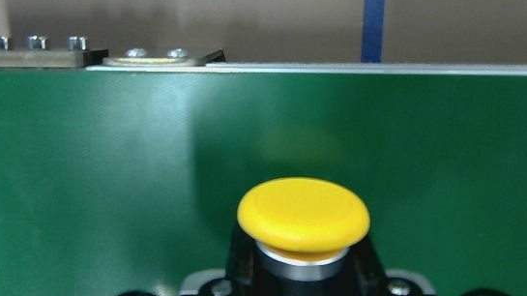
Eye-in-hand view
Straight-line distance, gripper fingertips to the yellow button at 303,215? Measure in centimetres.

4.0 centimetres

